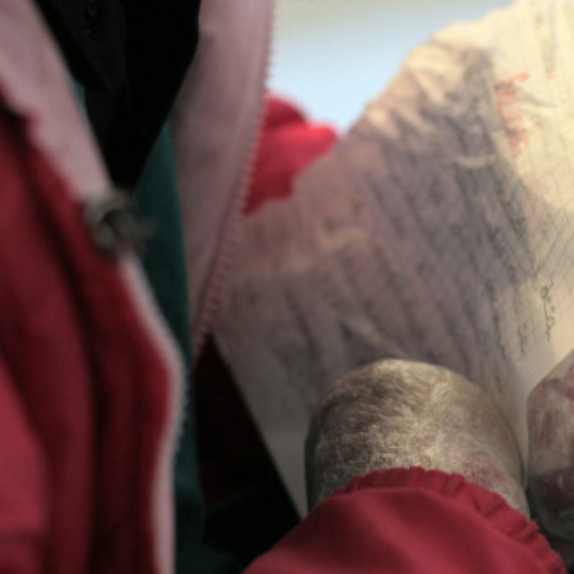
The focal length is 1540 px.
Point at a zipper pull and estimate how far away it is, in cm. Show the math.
Position in the image: (116, 224)
Opposite edges: (96, 199), (139, 252)
Apparent size = √((139 - 96)² + (252 - 199)²) = 68 px
Physical size ≈ 2.6 cm
Depth = focal length × physical size / apparent size = 1540 × 2.6 / 68 = 58.9 cm
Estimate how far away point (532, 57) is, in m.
0.852
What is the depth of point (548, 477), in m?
0.793
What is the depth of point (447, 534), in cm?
67.0
